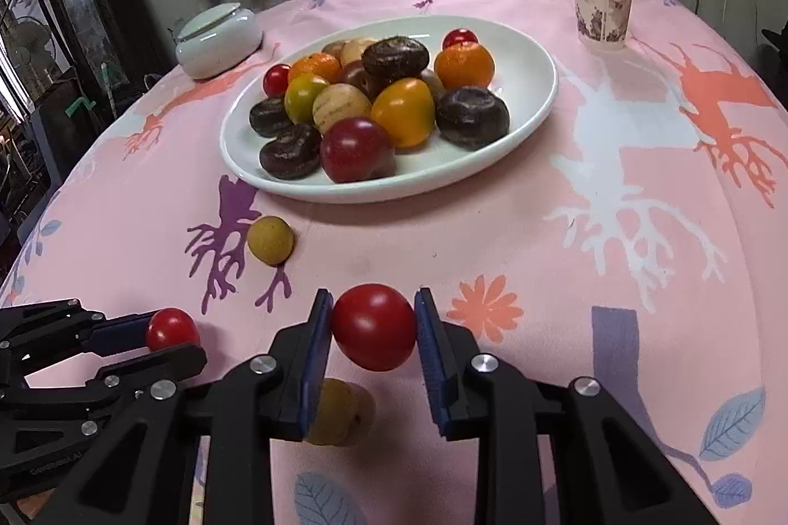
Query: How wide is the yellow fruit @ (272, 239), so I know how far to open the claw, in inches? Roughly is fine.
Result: 1
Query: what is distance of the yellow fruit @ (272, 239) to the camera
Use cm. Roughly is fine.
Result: 17
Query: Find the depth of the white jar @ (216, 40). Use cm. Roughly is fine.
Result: 40
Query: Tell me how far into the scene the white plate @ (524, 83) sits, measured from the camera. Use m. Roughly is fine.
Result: 0.22
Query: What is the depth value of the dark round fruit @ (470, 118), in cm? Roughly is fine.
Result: 18
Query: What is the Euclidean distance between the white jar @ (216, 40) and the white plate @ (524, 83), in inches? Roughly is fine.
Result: 16
